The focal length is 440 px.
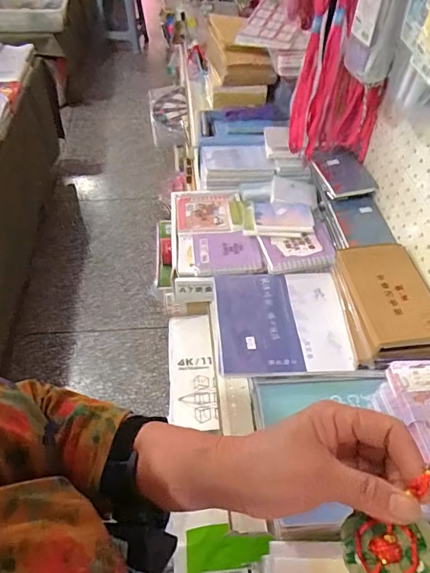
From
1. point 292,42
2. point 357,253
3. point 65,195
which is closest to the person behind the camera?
point 357,253

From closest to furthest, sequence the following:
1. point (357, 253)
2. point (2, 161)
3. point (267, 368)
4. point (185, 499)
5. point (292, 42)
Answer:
point (185, 499) → point (267, 368) → point (357, 253) → point (292, 42) → point (2, 161)

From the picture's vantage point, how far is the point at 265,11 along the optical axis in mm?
1034

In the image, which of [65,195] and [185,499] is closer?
[185,499]

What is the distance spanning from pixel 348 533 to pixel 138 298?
1.51 m

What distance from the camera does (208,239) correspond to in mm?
763

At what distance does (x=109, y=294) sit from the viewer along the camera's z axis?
1.75 meters

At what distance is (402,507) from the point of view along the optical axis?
0.817 feet

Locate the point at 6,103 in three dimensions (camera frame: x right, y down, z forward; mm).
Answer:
(-750, -658, 1586)

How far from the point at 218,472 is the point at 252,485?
25mm

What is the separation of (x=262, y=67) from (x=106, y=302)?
1.07m

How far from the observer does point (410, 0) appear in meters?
0.49

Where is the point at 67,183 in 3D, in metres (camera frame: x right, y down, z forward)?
(-0.728, -0.508, 2.165)

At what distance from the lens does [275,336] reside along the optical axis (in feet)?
2.07

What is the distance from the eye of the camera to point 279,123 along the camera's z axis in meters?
0.96

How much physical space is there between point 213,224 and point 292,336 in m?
0.29

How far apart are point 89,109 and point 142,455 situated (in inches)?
99.58

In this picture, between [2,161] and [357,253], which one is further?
[2,161]

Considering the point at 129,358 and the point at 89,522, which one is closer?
the point at 89,522

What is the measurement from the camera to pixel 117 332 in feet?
5.35

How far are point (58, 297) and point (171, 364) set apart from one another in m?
0.98

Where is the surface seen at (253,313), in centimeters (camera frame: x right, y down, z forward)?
(5.8, 4.2, 65.6)

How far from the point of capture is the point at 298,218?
2.466ft
